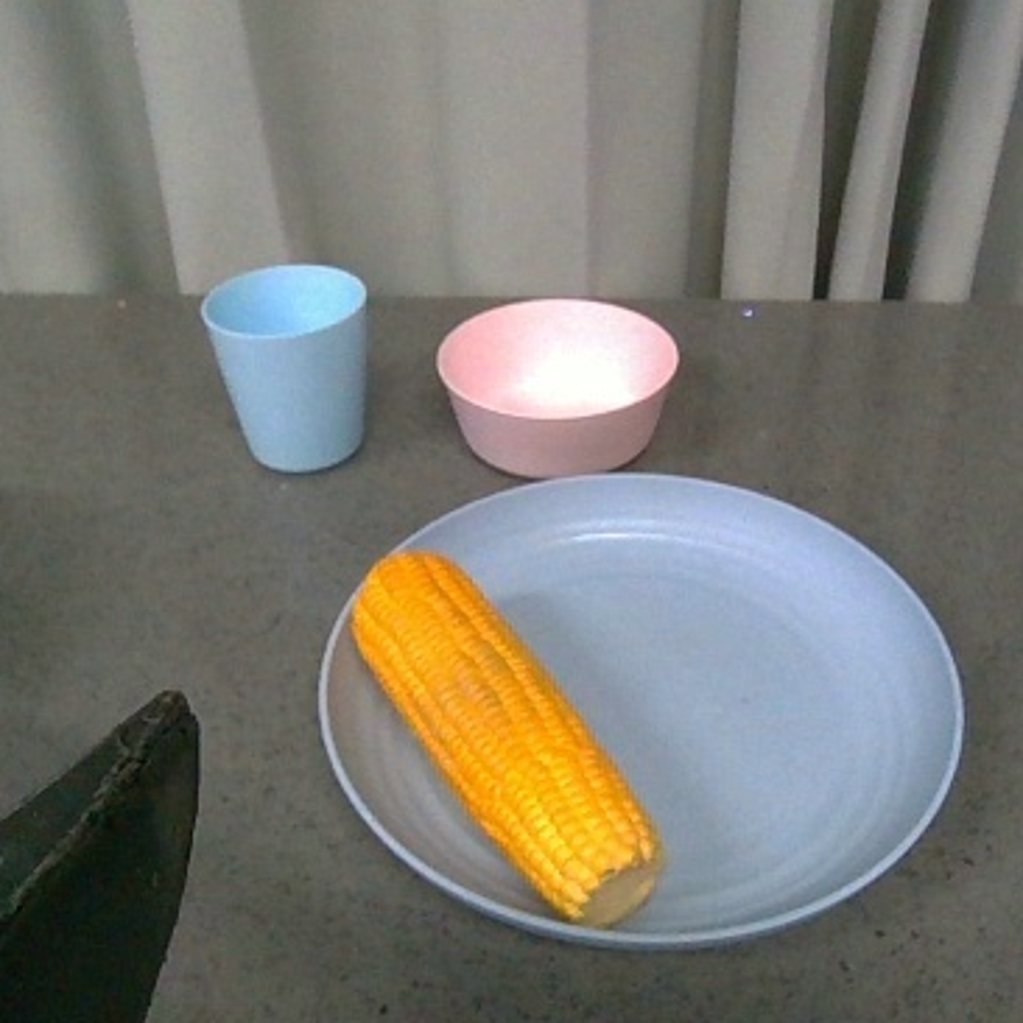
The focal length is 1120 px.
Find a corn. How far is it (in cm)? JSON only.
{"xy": [501, 733], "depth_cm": 34.6}
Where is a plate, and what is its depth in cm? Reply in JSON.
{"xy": [786, 680], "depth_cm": 42.5}
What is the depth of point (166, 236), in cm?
73.0
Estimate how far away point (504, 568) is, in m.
0.471
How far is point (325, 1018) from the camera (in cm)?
31.9
